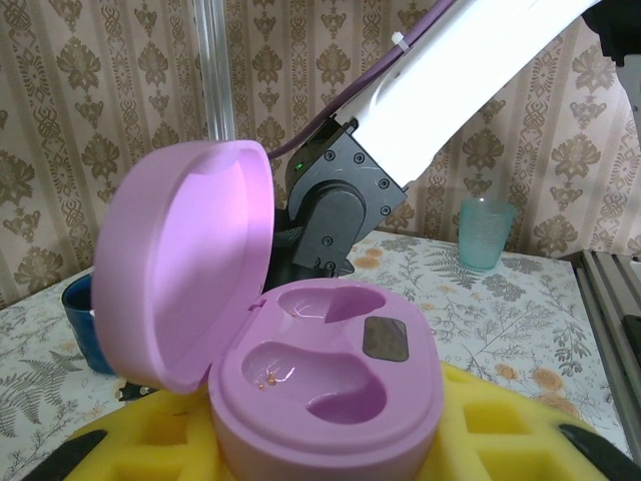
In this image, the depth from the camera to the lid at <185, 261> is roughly seventy-one millimetres.
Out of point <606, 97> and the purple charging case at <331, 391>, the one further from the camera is point <606, 97>.
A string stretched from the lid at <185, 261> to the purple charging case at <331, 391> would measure thirty-four millimetres.
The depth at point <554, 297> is five hundred thirty-three millimetres.
